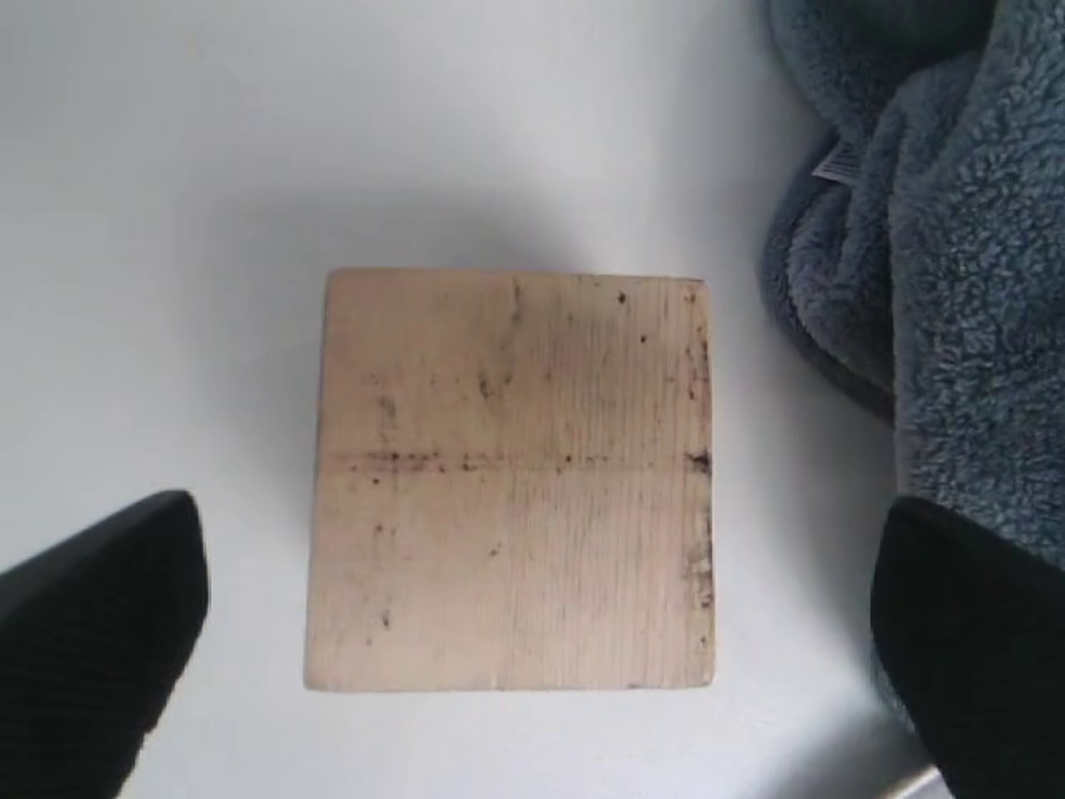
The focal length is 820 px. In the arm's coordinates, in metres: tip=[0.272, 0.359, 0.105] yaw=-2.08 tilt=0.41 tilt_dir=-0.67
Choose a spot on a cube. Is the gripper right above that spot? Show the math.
Cube: pixel (511, 480)
Where the gripper would land: (521, 552)
Gap right in the picture: about -0.003 m
Gap up in the picture: about 0.013 m
Picture right, in the arm's axes = (cos(yaw), sin(yaw)) = (cos(-2.08), sin(-2.08)) = (-0.487, -0.873)
Picture up, in the arm's axes = (-sin(yaw), cos(yaw)) = (0.873, -0.487)
Move = gap right * picture right + gap up * picture up = -0.003 * (-0.487, -0.873) + 0.013 * (0.873, -0.487) = (0.013, -0.004) m
New position = tip + move = (0.272, 0.359) + (0.013, -0.004) = (0.285, 0.355) m
Length of the move = sqrt(0.013^2 + (-0.004)^2) = 0.014 m
Lined up (within 0.02 m)? 0.014 < 0.02, so yes
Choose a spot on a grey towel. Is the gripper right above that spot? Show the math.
Grey towel: pixel (952, 298)
Where the gripper would land: (521, 552)
Gap right in the picture: about 0.088 m
Gap up in the picture: about 0.053 m
Picture right, in the arm's axes = (cos(yaw), sin(yaw)) = (cos(-2.08), sin(-2.08)) = (-0.487, -0.873)
Picture up, in the arm's axes = (-sin(yaw), cos(yaw)) = (0.873, -0.487)
Move = gap right * picture right + gap up * picture up = 0.088 * (-0.487, -0.873) + 0.053 * (0.873, -0.487) = (0.003, -0.103) m
New position = tip + move = (0.272, 0.359) + (0.003, -0.103) = (0.275, 0.256) m
Length of the move = sqrt(0.003^2 + (-0.103)^2) = 0.103 m
Lined up (within 0.02 m)? 0.103 >= 0.02, so no
